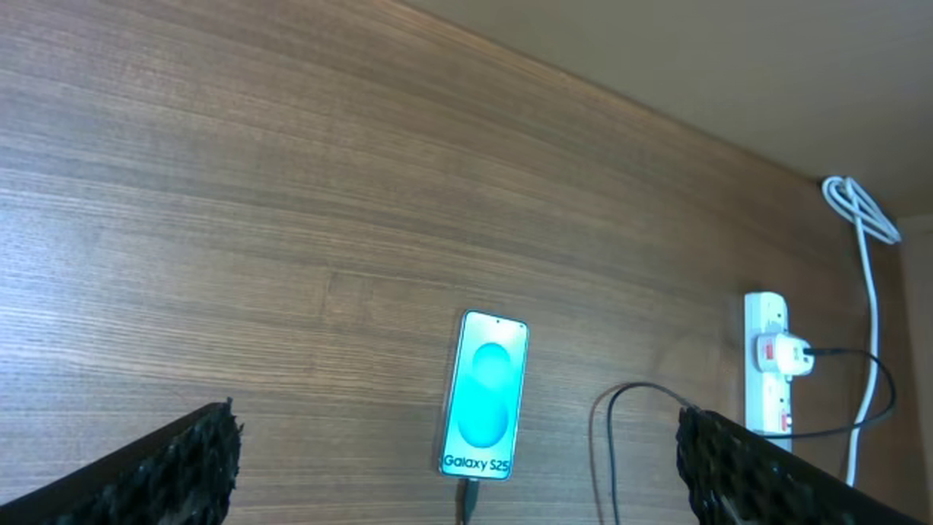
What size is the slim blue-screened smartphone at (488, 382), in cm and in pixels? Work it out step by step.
Actual size ≈ 14.4 cm
Edges: (474, 477), (498, 317)
Apparent size = sqrt((498 - 474)^2 + (477 - 317)^2) = 162 px
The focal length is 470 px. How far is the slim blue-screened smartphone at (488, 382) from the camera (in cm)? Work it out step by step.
Depth = focal length * actual size / apparent size = 470 * 14.4 / 162 = 41.8 cm
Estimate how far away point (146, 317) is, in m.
0.340
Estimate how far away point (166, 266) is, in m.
0.351
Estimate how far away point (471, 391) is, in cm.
42.9
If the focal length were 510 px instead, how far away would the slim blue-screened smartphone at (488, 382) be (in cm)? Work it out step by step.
Depth = focal length * actual size / apparent size = 510 * 14.4 / 162 = 45.3 cm
